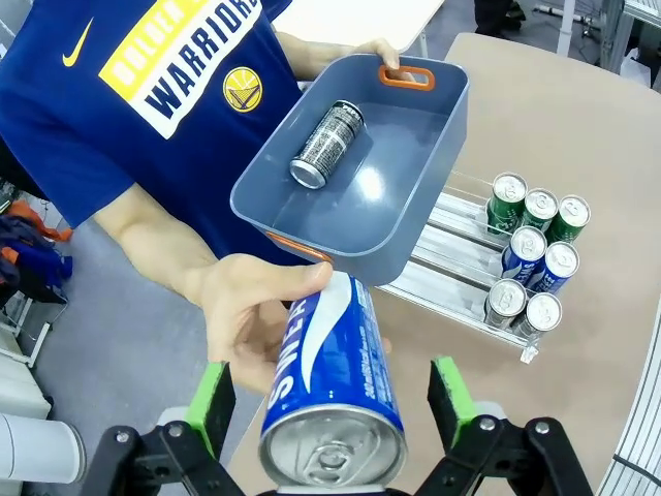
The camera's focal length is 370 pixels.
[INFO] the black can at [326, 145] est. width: 4.7 cm
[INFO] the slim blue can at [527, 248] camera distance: 45.3 cm
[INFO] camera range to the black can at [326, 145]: 44.2 cm
